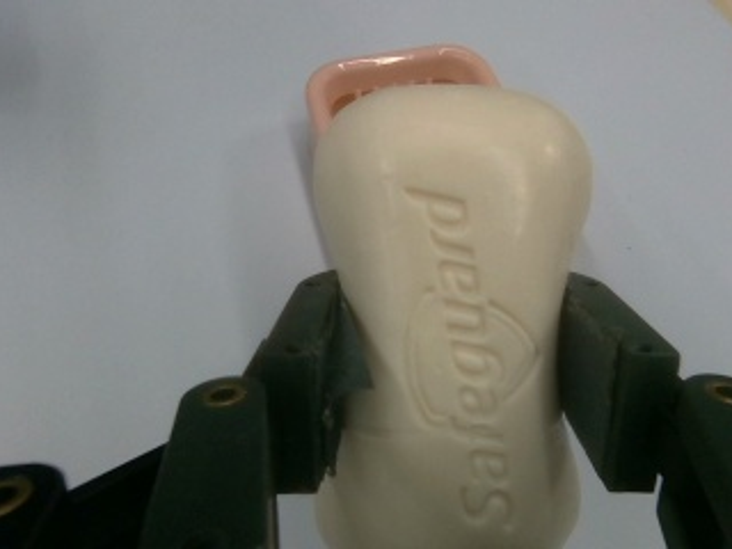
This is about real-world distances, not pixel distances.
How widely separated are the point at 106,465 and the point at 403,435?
0.139 metres

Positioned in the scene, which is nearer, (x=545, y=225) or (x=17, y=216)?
(x=545, y=225)

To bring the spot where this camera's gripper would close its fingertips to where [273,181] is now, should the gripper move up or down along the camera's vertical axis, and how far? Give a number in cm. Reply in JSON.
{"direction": "up", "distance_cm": 4.9}

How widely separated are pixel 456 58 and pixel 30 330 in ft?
0.695

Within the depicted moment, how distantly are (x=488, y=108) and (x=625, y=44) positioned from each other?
0.258 m

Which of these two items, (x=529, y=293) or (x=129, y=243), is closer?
(x=529, y=293)

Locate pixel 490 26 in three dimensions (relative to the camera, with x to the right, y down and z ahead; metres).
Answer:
(0.074, -0.146, 0.287)

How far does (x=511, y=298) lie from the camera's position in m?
0.083

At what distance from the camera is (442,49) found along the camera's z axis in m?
0.228

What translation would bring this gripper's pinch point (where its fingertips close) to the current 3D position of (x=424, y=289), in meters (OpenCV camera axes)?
(-0.007, -0.004, -0.027)

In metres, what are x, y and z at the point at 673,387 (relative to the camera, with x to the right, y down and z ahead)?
(0.044, 0.016, 0.068)

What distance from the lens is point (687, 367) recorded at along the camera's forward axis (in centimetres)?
19.0

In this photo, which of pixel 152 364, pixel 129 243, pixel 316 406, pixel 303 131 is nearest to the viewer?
pixel 316 406

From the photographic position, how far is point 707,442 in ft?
0.184

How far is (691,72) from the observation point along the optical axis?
0.270m

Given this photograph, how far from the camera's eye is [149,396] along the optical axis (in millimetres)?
187

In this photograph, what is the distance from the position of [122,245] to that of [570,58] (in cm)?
25.3

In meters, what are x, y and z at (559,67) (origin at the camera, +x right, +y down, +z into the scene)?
(0.109, -0.117, 0.272)

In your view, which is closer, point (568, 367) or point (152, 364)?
point (568, 367)

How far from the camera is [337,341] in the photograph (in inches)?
3.44

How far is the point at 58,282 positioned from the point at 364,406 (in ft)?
0.577

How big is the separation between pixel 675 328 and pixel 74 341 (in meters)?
0.241

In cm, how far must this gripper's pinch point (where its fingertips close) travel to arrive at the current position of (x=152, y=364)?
13.0

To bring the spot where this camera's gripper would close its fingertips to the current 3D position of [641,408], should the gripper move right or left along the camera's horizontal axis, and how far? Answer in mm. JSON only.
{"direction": "right", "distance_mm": 23}

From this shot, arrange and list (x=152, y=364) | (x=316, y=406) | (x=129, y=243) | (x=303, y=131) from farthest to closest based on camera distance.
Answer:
1. (x=303, y=131)
2. (x=129, y=243)
3. (x=152, y=364)
4. (x=316, y=406)

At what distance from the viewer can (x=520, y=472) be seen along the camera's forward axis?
0.082 metres

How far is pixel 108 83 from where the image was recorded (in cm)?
26.3
